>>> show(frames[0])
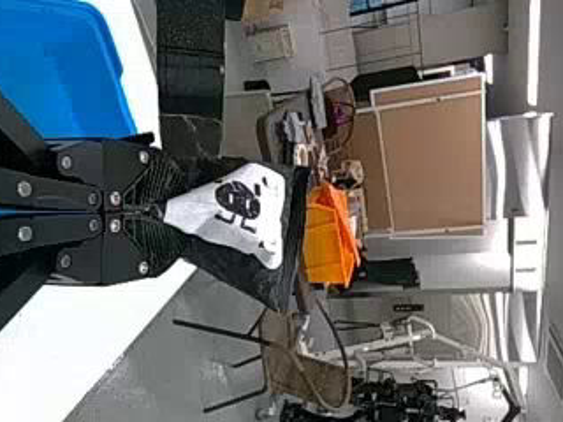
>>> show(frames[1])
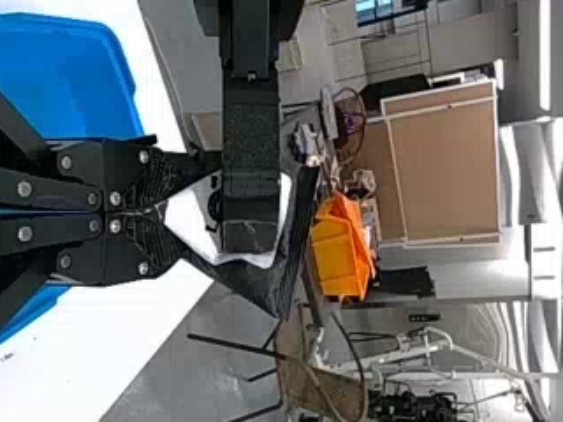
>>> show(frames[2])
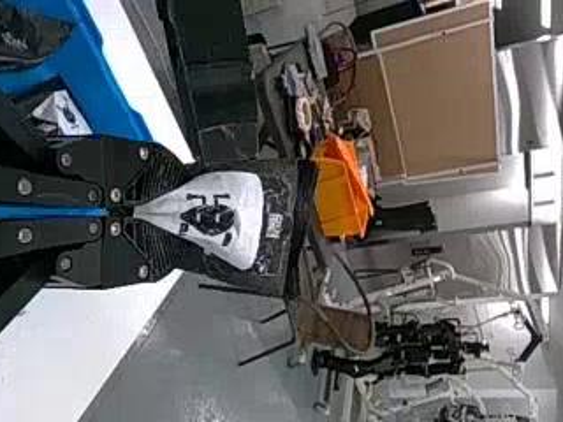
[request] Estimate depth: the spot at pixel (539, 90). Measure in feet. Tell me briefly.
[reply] Roughly 11.1 ft.
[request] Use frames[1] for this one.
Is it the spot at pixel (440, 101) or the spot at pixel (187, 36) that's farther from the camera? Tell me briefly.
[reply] My answer is the spot at pixel (440, 101).
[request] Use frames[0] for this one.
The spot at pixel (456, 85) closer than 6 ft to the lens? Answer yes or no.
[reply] No
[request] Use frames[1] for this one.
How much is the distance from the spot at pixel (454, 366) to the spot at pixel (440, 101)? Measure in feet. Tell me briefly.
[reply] approx 10.1 ft
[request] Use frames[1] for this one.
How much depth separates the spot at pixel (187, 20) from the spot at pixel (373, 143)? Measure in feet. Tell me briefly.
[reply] Just about 3.2 ft.
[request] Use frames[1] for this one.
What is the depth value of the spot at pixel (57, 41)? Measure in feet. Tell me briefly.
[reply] The spot at pixel (57, 41) sits about 1.3 ft away.
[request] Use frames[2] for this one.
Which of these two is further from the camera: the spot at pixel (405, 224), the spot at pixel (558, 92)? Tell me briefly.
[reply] The spot at pixel (405, 224) is further away.
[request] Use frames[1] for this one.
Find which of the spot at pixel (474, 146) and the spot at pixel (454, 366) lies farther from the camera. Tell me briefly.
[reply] That would be the spot at pixel (454, 366).
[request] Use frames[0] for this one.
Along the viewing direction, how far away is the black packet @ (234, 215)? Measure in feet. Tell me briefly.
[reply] Approximately 0.6 ft.
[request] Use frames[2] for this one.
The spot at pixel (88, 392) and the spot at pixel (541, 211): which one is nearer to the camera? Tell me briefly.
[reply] Looks like the spot at pixel (88, 392).
